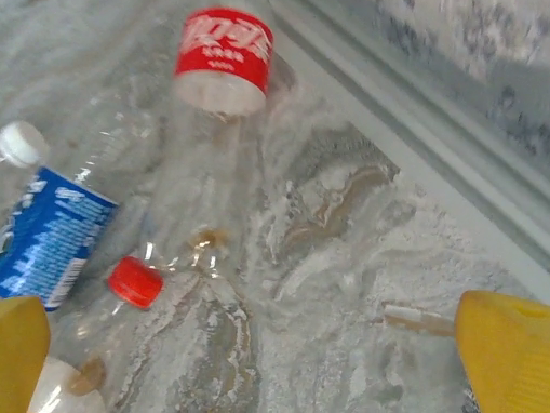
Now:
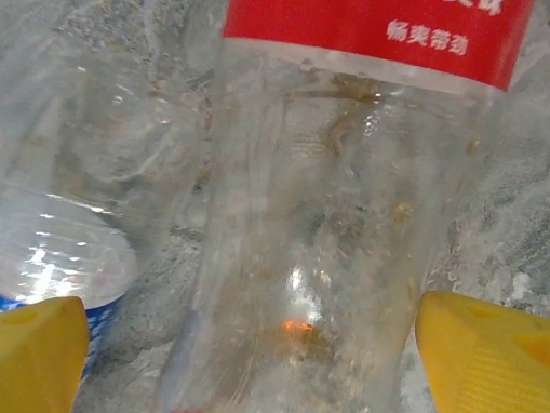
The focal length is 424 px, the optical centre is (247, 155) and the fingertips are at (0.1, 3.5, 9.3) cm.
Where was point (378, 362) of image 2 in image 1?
[234, 233]
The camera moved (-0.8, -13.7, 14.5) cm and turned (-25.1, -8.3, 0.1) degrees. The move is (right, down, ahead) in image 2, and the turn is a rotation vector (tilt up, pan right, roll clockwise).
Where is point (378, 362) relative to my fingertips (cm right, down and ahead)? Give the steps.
Same point in image 1: (234, 233)
Lens distortion: small
Corrected for the turn = (234, 233) rotated by (25.1, 8.3, -0.1) degrees = (297, 43)
Shift in y = 43 − 362 = -319 px
Pixels from centre = 43 − 155 = -112 px
Depth = (focal length × move down − pixels from centre × move ahead) / shift = (424 × (-13.7) − (-112) × 14.5) / (-319) = (-5808.8 − (-1624)) / (-319) = -4184.8 / (-319) = 13.1 cm
Right of the camera = (x − centre x) × depth / focal length = (378 − 247) × 13.1 / 424 = 4.0 cm
Down from the camera = (y − centre y) × depth / focal length = (362 − 155) × 13.1 / 424 = 6.4 cm
Offset = (right, down, depth) − fingertips = (4.0, 6.4, 13.1) − (0.1, 3.5, 9.3) = (3.9, 2.9, 3.8) cm
Is that point where the fingertips would close? no
